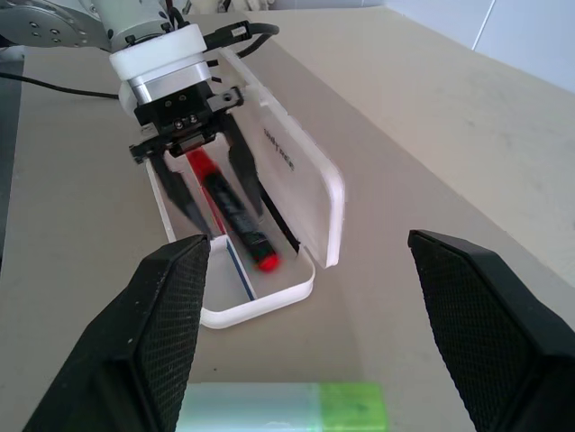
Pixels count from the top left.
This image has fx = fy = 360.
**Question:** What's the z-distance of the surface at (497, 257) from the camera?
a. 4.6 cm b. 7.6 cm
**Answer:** b.

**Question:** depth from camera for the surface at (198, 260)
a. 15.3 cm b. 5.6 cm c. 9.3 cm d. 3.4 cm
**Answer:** c.

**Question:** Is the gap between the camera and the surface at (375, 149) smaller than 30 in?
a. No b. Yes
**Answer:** b.

